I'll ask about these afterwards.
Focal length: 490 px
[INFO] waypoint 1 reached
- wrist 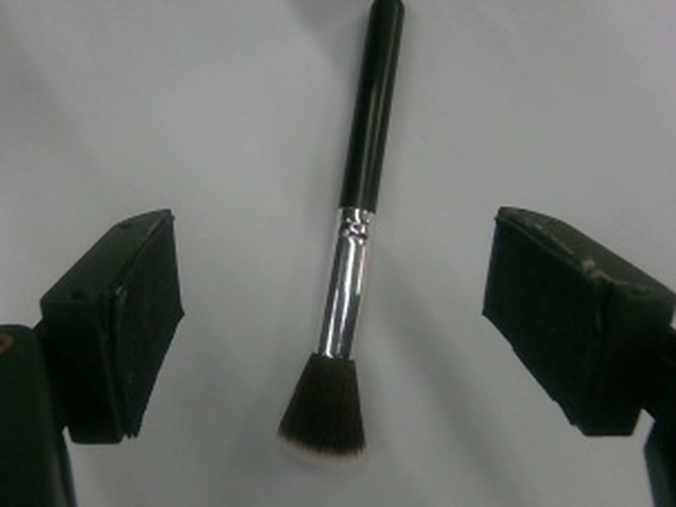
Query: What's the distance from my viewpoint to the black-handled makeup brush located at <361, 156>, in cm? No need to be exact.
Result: 15
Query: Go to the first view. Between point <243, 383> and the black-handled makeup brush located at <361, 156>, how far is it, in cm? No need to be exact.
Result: 8
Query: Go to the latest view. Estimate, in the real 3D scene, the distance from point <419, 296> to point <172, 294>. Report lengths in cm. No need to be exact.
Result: 9
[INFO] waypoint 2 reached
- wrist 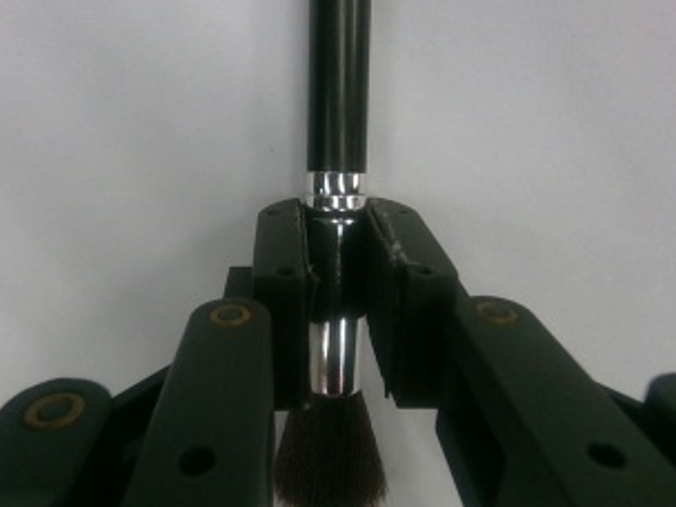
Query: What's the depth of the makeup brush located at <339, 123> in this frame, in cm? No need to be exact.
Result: 8
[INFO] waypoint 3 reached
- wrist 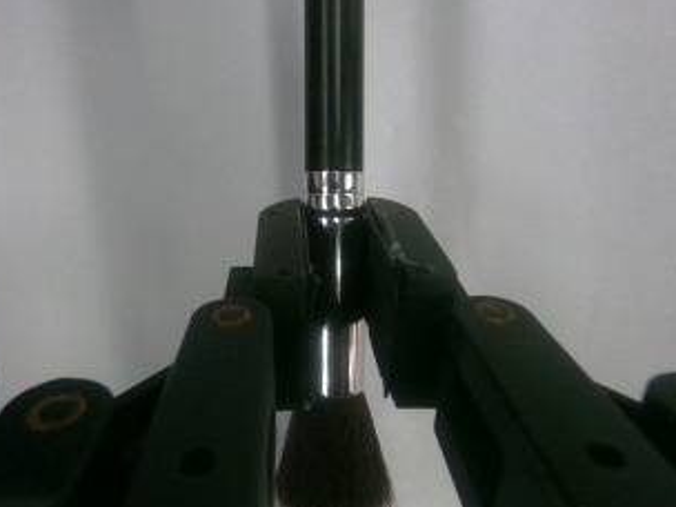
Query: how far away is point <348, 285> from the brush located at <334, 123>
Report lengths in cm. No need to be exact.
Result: 3
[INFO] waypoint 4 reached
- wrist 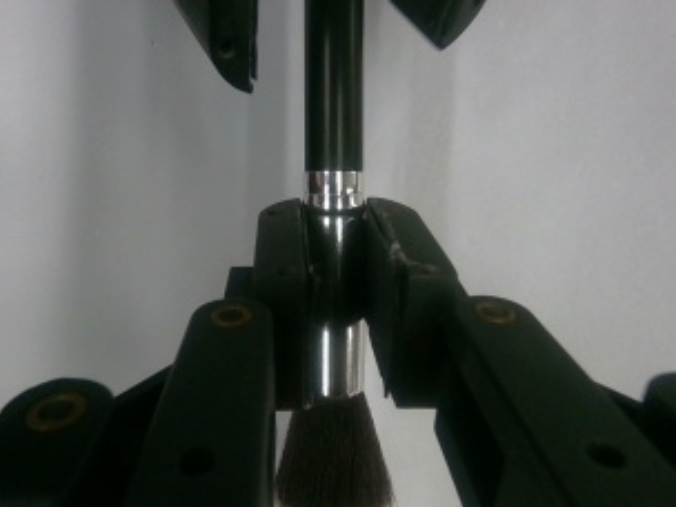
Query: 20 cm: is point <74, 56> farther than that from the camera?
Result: No
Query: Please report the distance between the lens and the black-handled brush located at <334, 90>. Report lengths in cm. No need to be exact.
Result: 8
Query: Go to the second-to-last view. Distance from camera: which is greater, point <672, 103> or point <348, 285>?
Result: point <672, 103>
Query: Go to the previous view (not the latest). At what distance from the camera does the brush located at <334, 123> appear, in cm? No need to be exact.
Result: 8
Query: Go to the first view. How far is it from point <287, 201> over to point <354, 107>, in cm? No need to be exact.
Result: 4
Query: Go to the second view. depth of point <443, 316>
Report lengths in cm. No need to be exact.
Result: 8
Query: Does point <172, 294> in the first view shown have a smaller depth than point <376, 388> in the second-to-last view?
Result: Yes
